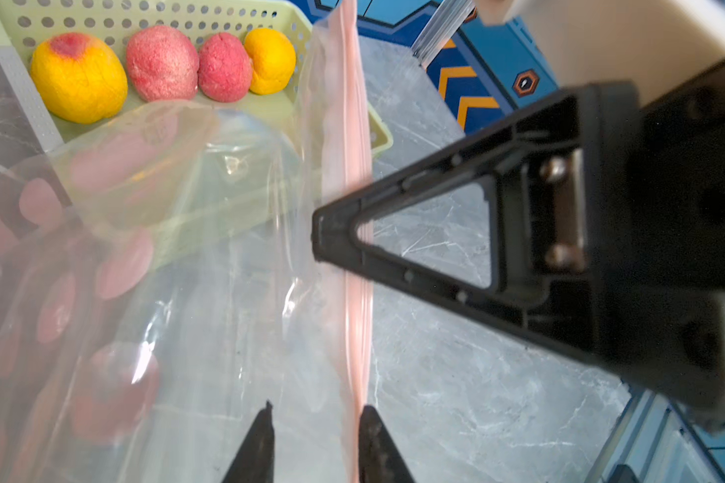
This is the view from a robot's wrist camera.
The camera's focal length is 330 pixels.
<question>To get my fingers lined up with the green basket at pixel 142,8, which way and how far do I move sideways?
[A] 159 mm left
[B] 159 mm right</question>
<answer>[A] 159 mm left</answer>
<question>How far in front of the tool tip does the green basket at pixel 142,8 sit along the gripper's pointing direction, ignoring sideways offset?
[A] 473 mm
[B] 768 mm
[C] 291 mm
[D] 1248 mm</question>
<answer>[C] 291 mm</answer>
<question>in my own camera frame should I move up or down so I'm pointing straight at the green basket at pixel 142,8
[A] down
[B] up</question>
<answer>[B] up</answer>
